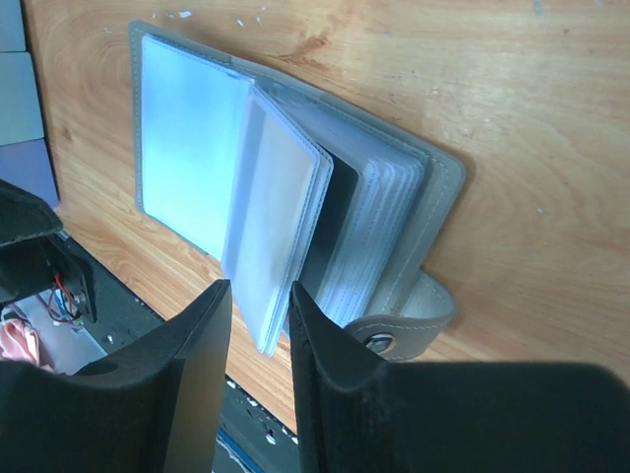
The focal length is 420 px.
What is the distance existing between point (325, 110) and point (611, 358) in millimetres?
112

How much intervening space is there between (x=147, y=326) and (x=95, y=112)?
0.571ft

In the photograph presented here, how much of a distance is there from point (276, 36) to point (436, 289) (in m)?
0.109

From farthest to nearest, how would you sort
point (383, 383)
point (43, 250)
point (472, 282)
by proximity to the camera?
point (43, 250) > point (472, 282) > point (383, 383)

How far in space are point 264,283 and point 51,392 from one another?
124 mm

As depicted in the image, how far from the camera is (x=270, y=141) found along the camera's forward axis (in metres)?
0.145

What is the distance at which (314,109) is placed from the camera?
14.8 centimetres

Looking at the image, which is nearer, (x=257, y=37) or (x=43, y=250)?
(x=257, y=37)

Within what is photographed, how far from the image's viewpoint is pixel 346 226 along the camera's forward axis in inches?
5.38

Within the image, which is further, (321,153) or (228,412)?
(228,412)

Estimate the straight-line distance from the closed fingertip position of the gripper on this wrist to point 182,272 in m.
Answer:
0.141

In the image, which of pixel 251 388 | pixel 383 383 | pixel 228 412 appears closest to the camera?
pixel 383 383

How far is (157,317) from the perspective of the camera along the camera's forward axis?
12.69 inches

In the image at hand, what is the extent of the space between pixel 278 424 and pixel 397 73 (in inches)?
8.27

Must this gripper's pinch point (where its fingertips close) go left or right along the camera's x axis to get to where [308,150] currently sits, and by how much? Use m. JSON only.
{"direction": "right", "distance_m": 0.019}

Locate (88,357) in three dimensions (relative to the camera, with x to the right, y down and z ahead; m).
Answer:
(-0.285, 0.152, 0.505)

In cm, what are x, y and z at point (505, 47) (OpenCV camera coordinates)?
(4.9, -4.9, 11.4)

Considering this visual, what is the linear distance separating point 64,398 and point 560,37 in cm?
12.4

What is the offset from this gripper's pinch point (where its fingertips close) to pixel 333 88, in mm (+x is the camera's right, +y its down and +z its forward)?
(27, -71, 3)

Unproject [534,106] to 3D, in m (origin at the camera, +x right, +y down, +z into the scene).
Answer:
(0.056, -0.033, 0.114)

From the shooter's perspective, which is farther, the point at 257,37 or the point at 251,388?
the point at 251,388

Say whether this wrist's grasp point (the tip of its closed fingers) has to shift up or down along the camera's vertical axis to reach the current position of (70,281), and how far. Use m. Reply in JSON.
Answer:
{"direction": "down", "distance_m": 0.028}

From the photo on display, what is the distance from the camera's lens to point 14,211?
0.425ft

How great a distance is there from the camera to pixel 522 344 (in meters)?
0.138

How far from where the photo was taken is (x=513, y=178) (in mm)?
124

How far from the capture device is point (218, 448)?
12.61 inches

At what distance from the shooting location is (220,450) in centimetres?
31.8
